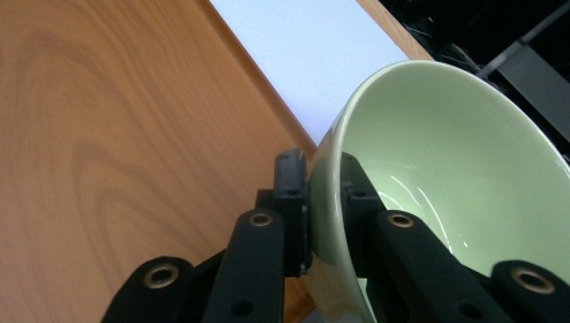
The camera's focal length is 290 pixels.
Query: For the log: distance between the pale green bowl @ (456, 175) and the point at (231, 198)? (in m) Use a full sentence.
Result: The Euclidean distance from the pale green bowl @ (456, 175) to the point at (231, 198) measures 0.142 m.
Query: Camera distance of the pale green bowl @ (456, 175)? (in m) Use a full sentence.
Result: In this image, the depth of the pale green bowl @ (456, 175) is roughly 0.175 m.
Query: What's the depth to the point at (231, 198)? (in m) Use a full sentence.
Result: Looking through the camera, the point at (231, 198) is about 0.197 m away.
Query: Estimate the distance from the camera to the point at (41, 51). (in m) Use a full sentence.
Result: Along the camera's viewing axis, the point at (41, 51) is 0.198 m out.
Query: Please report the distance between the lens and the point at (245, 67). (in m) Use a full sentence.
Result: The point at (245, 67) appears at a camera distance of 0.258 m.
